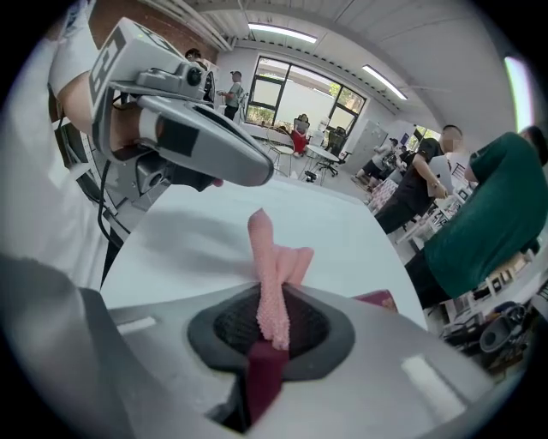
Question: What's the camera's distance to point (367, 232)? Round it.
Answer: 33 cm from the camera.

Question: hey which is further back, point (383, 207) or point (249, 193)
Answer: Point (383, 207) is further.

Question: What's the front-to-back distance from point (338, 217) to point (292, 123), relative to the camera? Round it.
Answer: Point (292, 123) is farther by 335 cm.

Question: Which would the camera see as farther away: point (169, 171) or point (372, 288)?
Answer: Point (372, 288) is further away.

Question: How distant is point (338, 217) from point (372, 288)? Round it.
Answer: Around 20 cm.

Question: Give the 3D distance separating point (169, 171) and point (292, 123). Round it.
Answer: About 474 cm.

